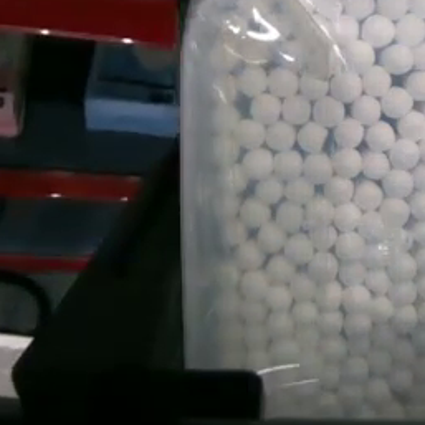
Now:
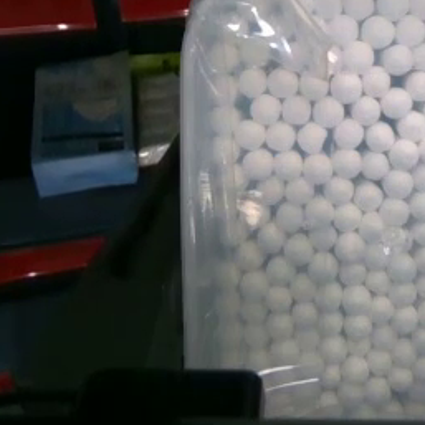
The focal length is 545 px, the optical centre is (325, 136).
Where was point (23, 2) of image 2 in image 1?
[114, 21]
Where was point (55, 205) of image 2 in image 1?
[99, 140]
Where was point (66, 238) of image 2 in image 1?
[103, 173]
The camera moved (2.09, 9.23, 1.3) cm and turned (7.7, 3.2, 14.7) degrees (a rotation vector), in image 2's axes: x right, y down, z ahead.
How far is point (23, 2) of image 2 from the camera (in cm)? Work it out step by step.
Match in image 1: (114, 21)
Lens distortion: small
Without the rotation = (114, 21) rotated by (-7.7, -3.2, -14.7) degrees = (68, 155)
Parallax in y = 155 − 2 = 153 px
Pixels from centre = 155 − 136 = 19 px
Depth = (focal length × move down − pixels from centre × move ahead) / parallax = (545 × 9.23 − 19 × 1.3) / 153 = (5030.35 − 24.7) / 153 = 5005.65 / 153 = 32.7 cm
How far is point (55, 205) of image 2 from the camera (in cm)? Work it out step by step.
Match in image 1: (99, 140)
Lens distortion: small
Without the rotation = (99, 140) rotated by (-7.7, -3.2, -14.7) degrees = (77, 278)
Parallax in y = 278 − 205 = 73 px
Pixels from centre = 278 − 136 = 142 px
Depth = (focal length × move down − pixels from centre × move ahead) / parallax = (545 × 9.23 − 142 × 1.3) / 73 = (5030.35 − 184.6) / 73 = 4845.75 / 73 = 66.4 cm
